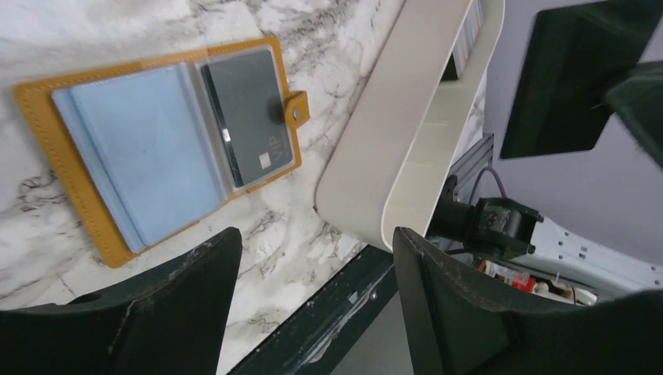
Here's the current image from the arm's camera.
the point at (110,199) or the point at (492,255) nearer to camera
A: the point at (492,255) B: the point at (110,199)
B

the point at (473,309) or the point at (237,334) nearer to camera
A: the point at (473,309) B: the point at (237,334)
A

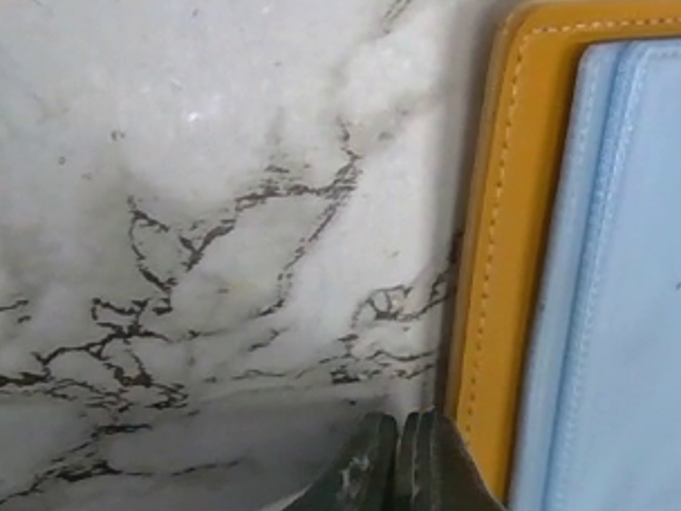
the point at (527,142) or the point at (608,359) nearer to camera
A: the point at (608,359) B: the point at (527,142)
B

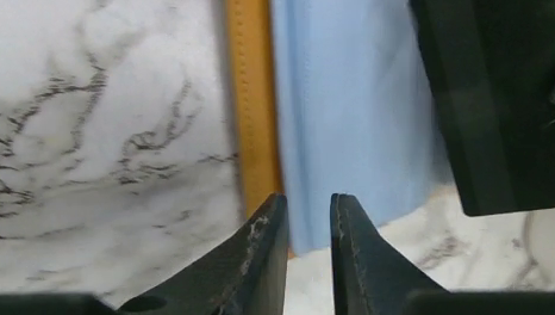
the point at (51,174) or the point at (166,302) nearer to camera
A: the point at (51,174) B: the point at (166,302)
B

